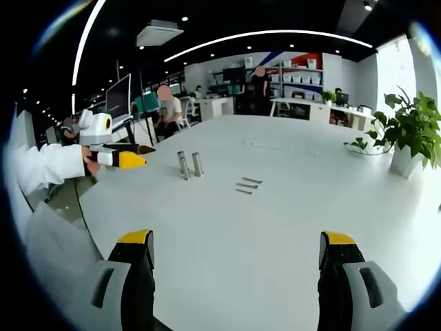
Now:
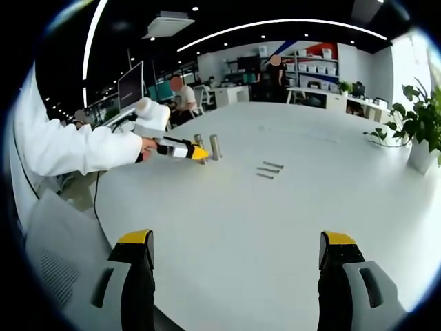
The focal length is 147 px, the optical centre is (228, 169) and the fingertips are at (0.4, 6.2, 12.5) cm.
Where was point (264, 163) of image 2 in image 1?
[243, 178]
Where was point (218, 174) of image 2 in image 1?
[200, 189]
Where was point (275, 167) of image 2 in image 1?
[254, 182]
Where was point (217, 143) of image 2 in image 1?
[199, 161]
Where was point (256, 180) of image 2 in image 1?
[236, 195]
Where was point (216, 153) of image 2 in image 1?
[198, 170]
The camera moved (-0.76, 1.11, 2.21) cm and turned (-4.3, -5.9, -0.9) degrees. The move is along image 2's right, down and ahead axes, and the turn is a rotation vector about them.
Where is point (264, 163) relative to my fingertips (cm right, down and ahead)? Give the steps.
In image 1: (243, 178)
Lens distortion: small
Without the rotation = (243, 178) rotated by (4.3, 5.9, 0.9) degrees = (258, 167)
Shift in x = 258 - 264 = -6 px, too small to triangulate
Estimated depth: about 34.3 cm
Right of the camera = (x - centre x) * depth / focal length = (264 - 228) * 34.3 / 147 = 8.4 cm
Down from the camera = (y - centre y) * depth / focal length = (163 - 169) * 34.3 / 147 = -1.4 cm
From the fingertips = (right, down, depth) - fingertips = (8.4, -1.4, 34.3) - (0.4, 6.2, 12.5) = (8.0, -7.6, 21.8) cm
Is that point where the fingertips would close? no
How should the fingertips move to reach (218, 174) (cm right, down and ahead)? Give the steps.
In image 1: (200, 189)
Lens distortion: small
Without the rotation = (200, 189) rotated by (4.3, 5.9, 0.9) degrees = (215, 177)
Shift in x = 215 - 218 = -3 px, too small to triangulate
Estimated depth: about 33.2 cm
Right of the camera = (x - centre x) * depth / focal length = (218 - 228) * 33.2 / 147 = -2.3 cm
Down from the camera = (y - centre y) * depth / focal length = (174 - 169) * 33.2 / 147 = 1.1 cm
From the fingertips = (right, down, depth) - fingertips = (-2.3, 1.1, 33.2) - (0.4, 6.2, 12.5) = (-2.7, -5.1, 20.7) cm
Is that point where the fingertips would close? no
